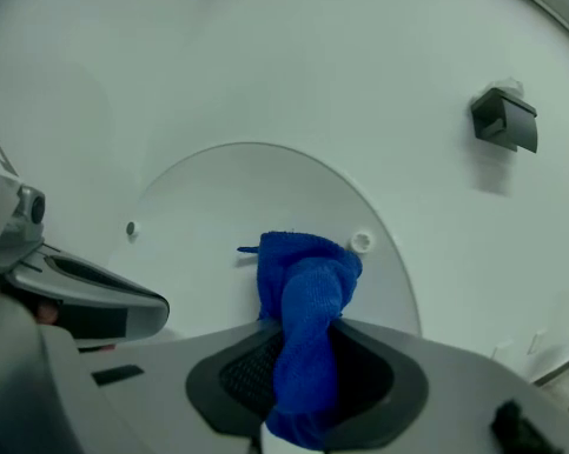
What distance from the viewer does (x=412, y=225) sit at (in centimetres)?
34.1

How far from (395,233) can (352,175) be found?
16.5 cm

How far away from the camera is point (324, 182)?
5.24 inches

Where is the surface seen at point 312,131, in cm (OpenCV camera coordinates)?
(6.4, -23.5, 40.0)

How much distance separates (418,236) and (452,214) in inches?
4.21

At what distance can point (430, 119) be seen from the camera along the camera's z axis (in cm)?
31.3

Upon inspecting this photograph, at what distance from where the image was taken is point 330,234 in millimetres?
129

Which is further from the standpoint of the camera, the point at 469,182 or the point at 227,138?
the point at 227,138

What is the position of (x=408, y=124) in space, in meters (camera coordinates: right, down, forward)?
(0.290, -0.254, 0.332)

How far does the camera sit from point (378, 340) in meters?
0.058

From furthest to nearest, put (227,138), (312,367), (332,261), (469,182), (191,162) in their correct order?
(227,138) → (469,182) → (191,162) → (332,261) → (312,367)

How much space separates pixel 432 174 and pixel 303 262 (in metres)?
0.420

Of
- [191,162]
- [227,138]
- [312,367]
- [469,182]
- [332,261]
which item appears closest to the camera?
[312,367]

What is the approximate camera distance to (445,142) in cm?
30.5

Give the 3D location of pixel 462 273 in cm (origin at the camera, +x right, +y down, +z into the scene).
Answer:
(43.4, 11.6, 30.3)

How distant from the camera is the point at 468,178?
0.957 ft

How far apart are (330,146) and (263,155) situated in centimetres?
29.6

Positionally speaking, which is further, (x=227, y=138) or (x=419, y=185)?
(x=227, y=138)

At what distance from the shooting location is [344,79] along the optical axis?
371mm

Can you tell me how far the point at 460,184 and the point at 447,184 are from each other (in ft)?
0.128

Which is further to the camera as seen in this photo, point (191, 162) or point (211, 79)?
point (211, 79)

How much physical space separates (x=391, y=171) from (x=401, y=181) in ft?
0.108

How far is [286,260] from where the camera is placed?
11.3cm
